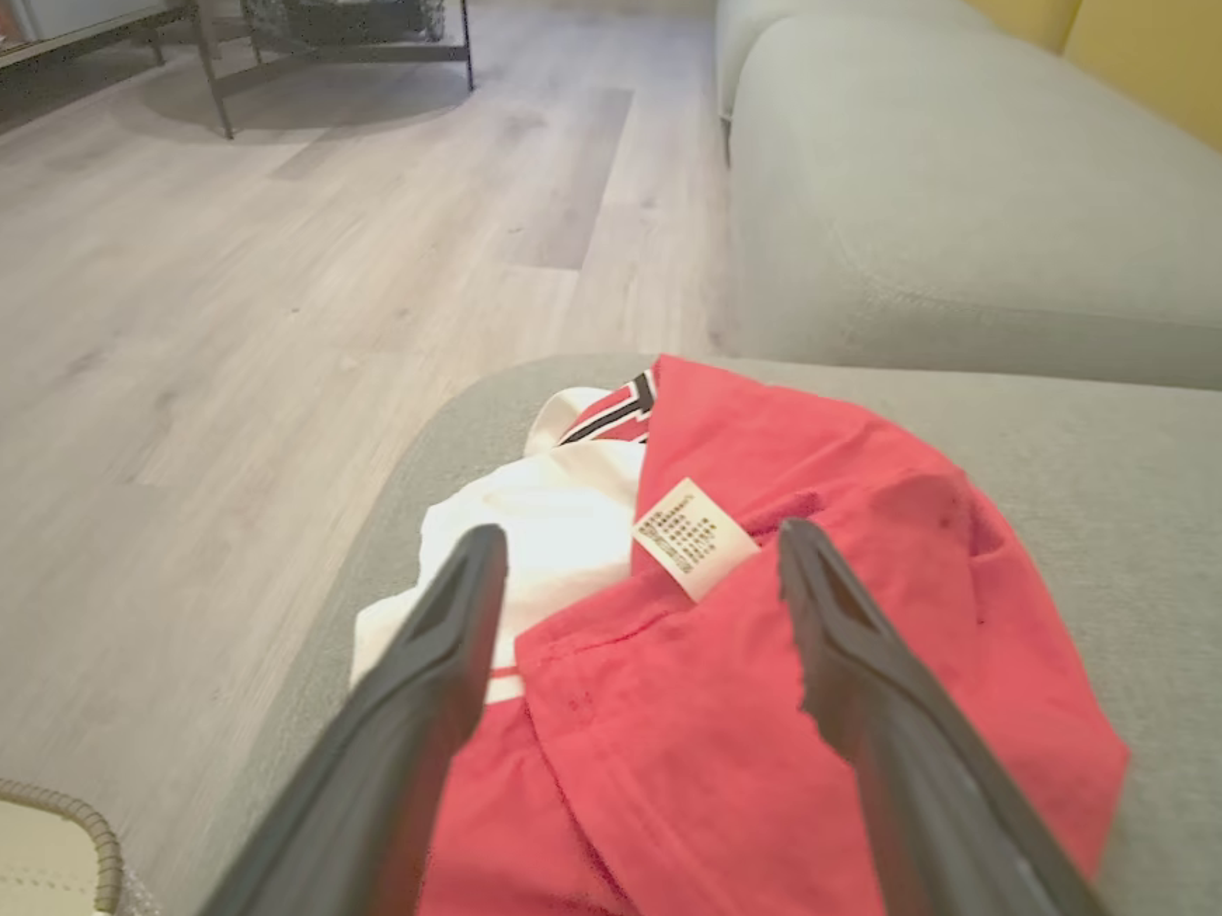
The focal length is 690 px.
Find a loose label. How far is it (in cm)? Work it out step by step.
Position in the image: (690, 539)
Edge pixels: (658, 501), (726, 573)
Apparent size = √((726 - 658)² + (573 - 501)²) = 99 px
True size ≈ 3.0 cm
Depth = focal length × true size / apparent size = 690 × 3.0 / 99 = 20.9 cm
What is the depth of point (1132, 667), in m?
0.229
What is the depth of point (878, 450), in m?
0.234
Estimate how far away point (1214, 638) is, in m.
0.238
